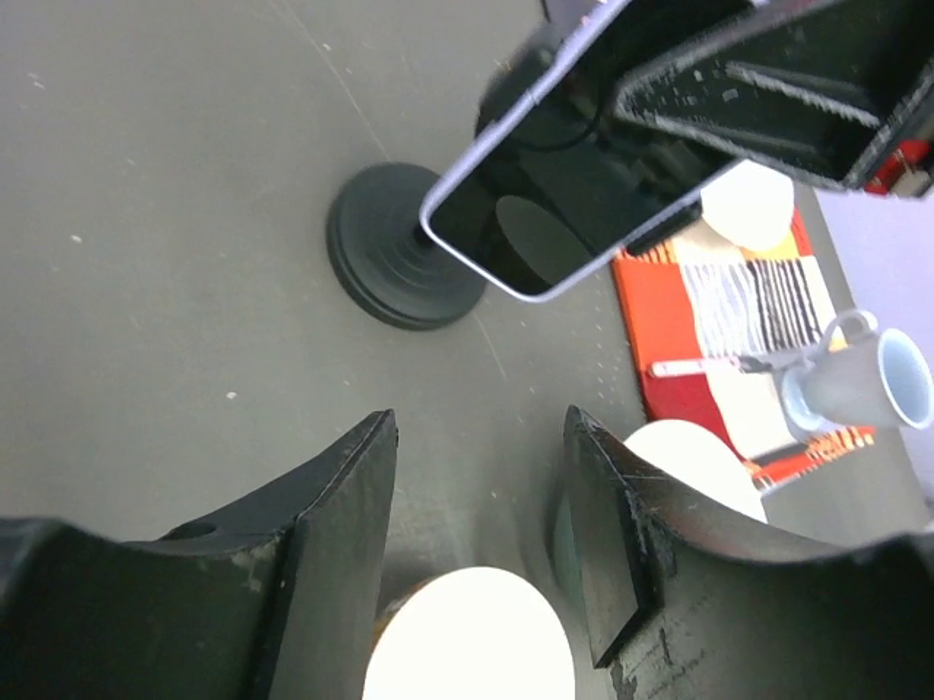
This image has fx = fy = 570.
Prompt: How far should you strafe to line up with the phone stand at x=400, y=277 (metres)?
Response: left by 0.049

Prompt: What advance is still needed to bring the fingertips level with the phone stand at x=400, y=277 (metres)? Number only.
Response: 0.181

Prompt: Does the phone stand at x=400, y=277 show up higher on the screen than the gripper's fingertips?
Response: yes

